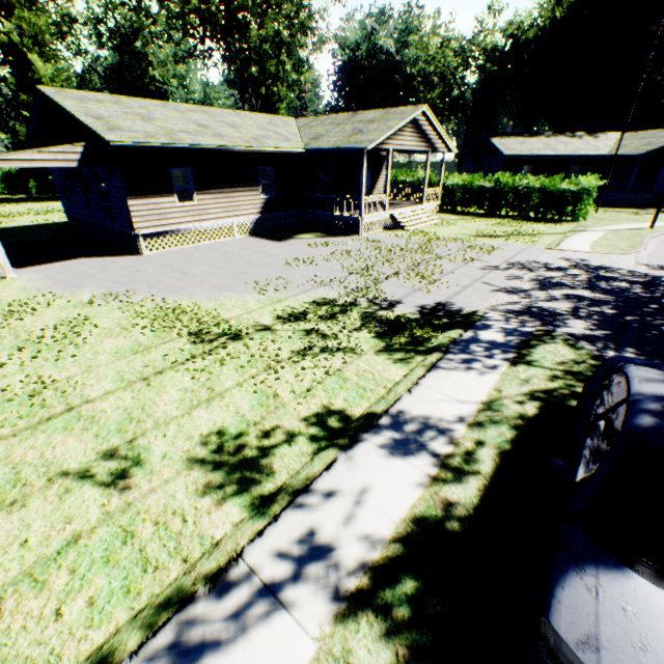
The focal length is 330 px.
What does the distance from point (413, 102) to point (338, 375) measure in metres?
76.8

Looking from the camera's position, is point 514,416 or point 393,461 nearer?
point 393,461

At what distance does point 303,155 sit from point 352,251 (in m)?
8.83

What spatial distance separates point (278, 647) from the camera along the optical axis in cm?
284

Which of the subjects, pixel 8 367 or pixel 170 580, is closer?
pixel 170 580

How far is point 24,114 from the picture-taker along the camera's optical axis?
1326 inches

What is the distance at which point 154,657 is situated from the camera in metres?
2.79

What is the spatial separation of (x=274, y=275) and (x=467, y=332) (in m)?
7.35

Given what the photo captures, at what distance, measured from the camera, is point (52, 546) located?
369 centimetres

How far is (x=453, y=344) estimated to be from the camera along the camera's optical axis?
24.7ft

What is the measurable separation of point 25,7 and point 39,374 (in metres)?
44.2

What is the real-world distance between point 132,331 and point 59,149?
29.1 ft

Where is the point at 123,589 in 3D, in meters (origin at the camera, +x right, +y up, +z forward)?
(-2.07, -2.57, 3.31)

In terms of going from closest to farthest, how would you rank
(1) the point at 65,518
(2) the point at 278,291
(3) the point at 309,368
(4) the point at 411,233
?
1. (1) the point at 65,518
2. (3) the point at 309,368
3. (2) the point at 278,291
4. (4) the point at 411,233

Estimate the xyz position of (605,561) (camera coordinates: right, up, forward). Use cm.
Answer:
(208, -175, 252)

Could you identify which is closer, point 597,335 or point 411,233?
point 597,335

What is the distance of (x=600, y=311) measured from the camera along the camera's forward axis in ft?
30.8

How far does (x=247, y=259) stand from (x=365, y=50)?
64774 mm

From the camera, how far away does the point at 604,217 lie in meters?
25.1

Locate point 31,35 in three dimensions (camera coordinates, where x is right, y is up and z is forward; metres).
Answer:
(-28.44, 28.05, 31.44)

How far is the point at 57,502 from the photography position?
4.16 m

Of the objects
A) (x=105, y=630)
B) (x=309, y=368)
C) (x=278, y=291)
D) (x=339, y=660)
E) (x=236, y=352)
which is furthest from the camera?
(x=278, y=291)

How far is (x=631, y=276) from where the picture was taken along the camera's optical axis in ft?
40.4
